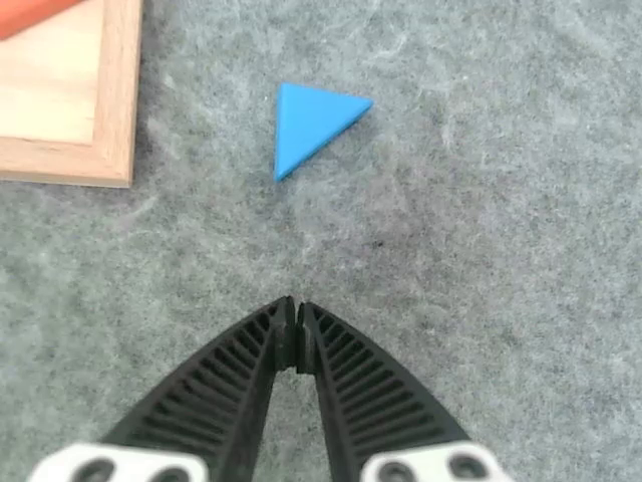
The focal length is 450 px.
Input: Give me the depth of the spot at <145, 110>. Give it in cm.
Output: That's 15.5 cm.
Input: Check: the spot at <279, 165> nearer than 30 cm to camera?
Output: yes
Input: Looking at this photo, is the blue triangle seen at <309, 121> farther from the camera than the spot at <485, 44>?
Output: no
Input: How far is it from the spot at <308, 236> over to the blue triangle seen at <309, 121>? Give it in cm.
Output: Estimated: 4.2 cm.
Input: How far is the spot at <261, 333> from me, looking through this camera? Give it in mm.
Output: Depth: 120 mm.
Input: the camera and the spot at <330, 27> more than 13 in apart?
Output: no
